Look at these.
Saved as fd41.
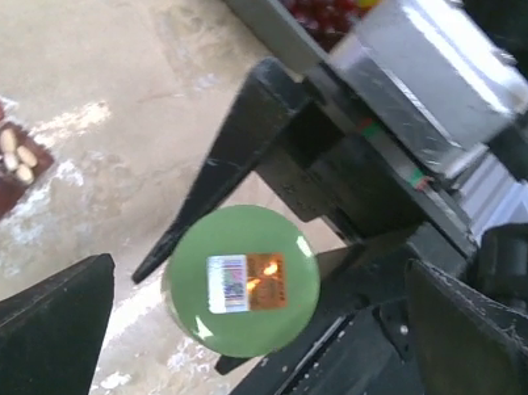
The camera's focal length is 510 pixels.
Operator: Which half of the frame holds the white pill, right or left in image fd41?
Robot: Left
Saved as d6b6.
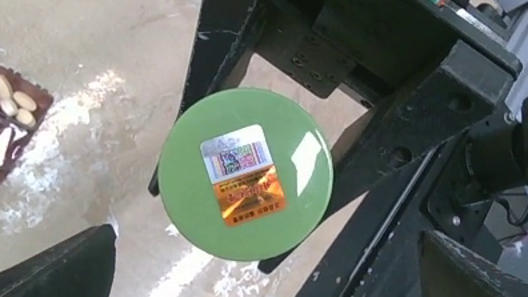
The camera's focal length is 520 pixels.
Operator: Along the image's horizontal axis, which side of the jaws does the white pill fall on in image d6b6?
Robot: Left
